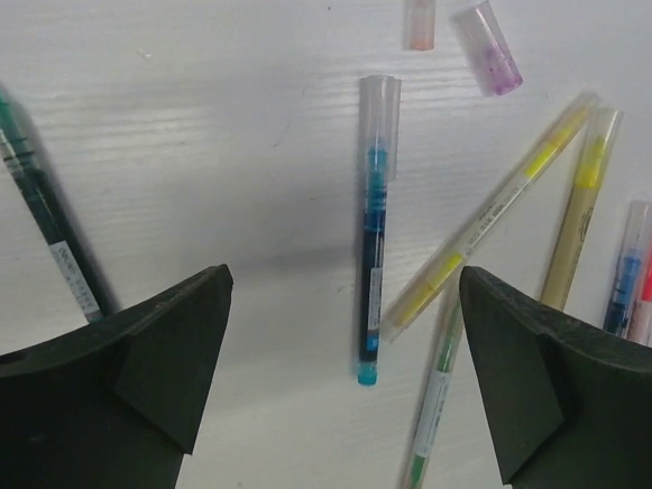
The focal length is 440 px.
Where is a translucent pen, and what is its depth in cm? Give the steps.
Pixel: (422, 289)
Edges: (383, 334), (592, 93)
Apparent size = √((592 - 383)² + (334 - 93)²) = 319 px
True size ≈ 15.4 cm
Distance from the camera = focal length · true size / apparent size = 440 · 15.4 / 319 = 21.2 cm
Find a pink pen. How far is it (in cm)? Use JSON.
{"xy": [644, 308], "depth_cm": 24.2}
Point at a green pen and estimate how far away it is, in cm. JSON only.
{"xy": [450, 321], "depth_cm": 21.8}
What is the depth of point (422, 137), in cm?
19.5
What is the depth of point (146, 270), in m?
0.179
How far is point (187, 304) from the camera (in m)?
0.114
